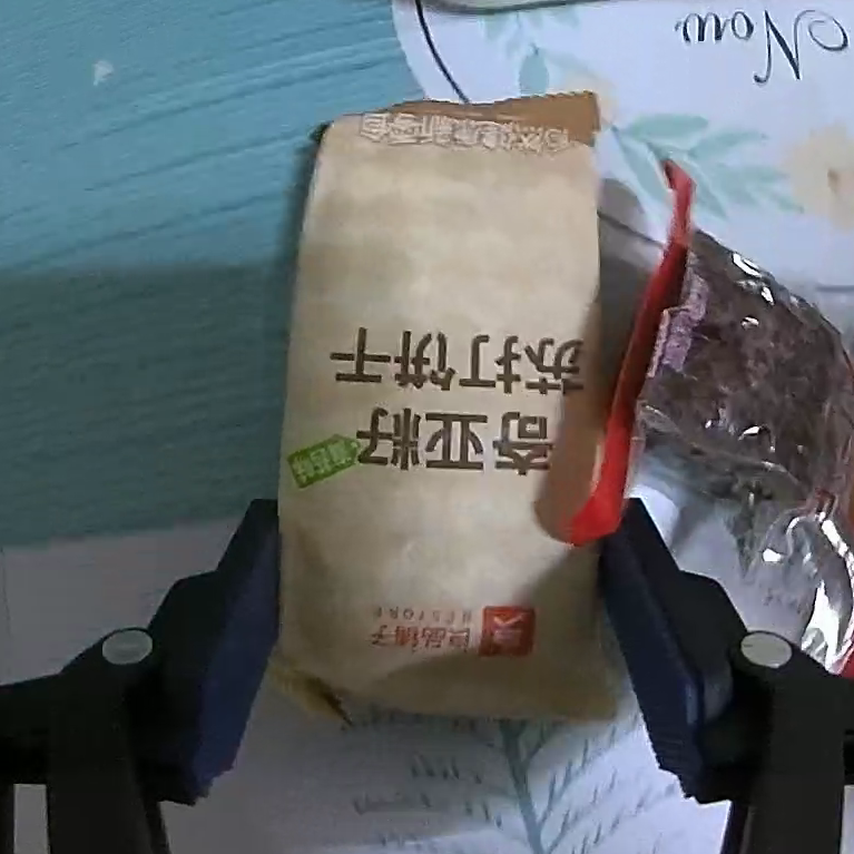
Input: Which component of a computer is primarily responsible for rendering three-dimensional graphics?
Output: The graphics processing unit (GPU)
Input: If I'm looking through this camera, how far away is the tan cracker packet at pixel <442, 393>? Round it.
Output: The tan cracker packet at pixel <442, 393> sits about 0.12 metres away.
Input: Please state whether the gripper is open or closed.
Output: The gripper is open, with its two jaws spread wide apart.
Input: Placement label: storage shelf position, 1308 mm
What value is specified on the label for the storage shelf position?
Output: 1308 mm
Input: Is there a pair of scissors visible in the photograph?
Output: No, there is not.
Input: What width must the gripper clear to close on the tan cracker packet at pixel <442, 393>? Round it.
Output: It measures about 0.06 metres.
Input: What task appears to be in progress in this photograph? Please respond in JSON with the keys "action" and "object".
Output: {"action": "grasping or releasing", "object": "tan paper-look food packet"}
